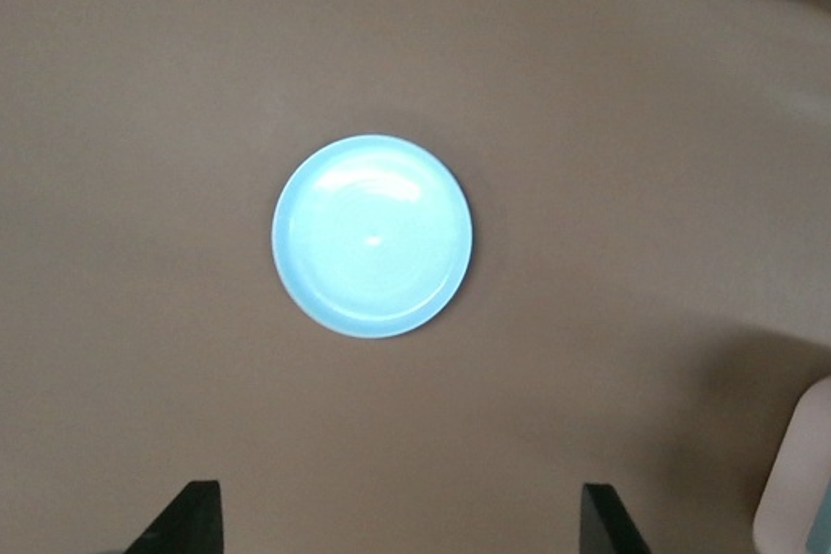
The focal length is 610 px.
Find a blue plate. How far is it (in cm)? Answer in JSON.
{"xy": [372, 236], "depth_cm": 57.3}
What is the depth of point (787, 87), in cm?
54.3
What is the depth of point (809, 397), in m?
0.533
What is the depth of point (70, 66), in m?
0.587
